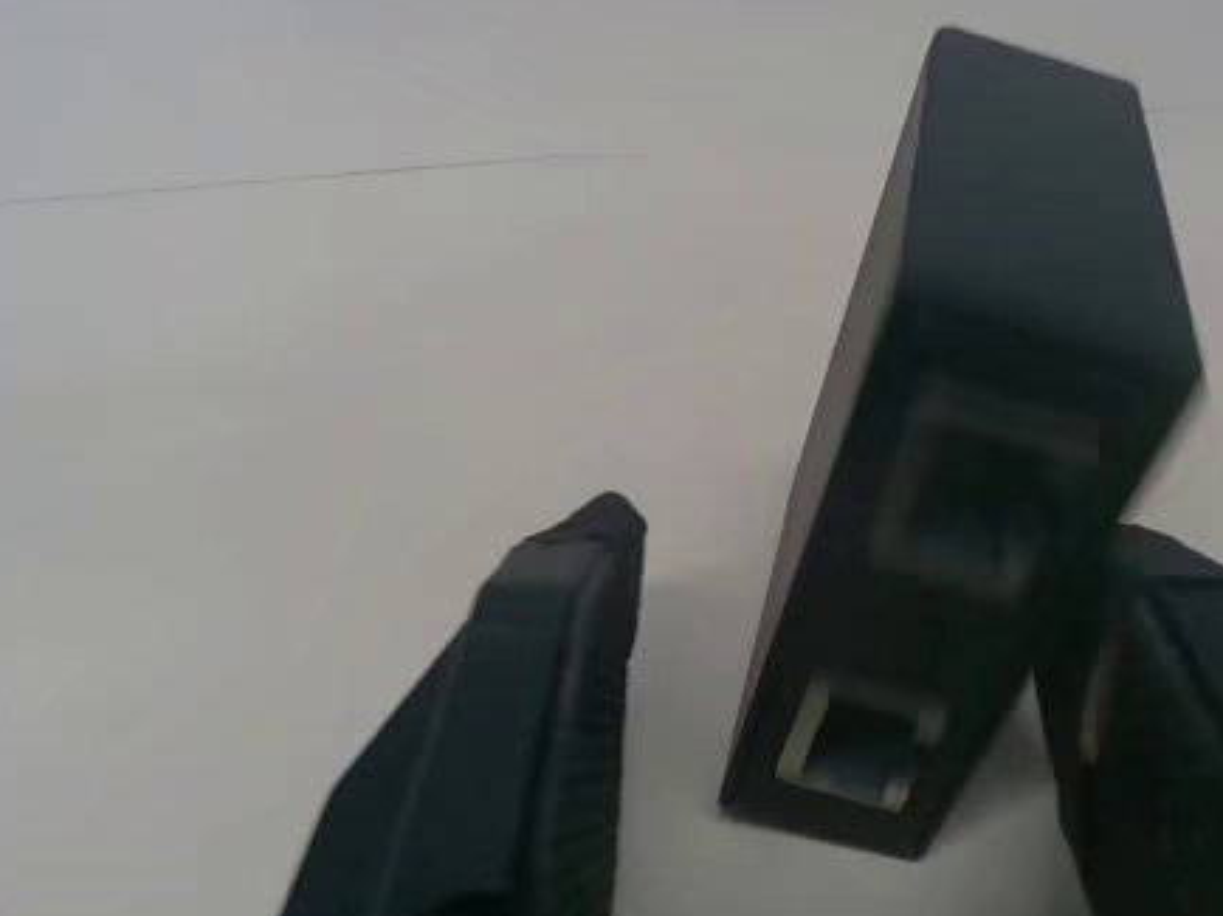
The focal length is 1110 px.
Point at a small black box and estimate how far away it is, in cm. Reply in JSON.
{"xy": [1015, 362], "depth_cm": 7.1}
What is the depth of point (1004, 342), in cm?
7.0
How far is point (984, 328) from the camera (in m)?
0.07
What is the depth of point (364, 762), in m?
0.07
